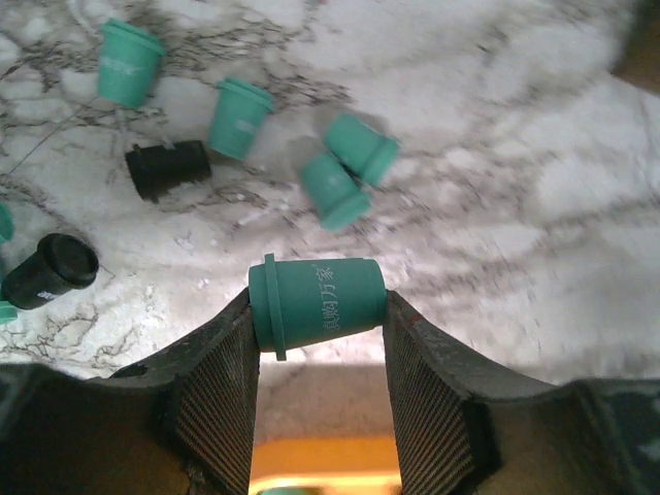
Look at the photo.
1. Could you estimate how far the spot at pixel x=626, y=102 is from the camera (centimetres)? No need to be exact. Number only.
29
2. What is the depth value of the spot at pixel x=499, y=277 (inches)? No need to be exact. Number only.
11
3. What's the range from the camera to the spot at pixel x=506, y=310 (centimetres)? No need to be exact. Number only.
29
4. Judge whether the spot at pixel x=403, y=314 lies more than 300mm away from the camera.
No
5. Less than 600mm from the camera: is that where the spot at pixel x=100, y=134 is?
Yes
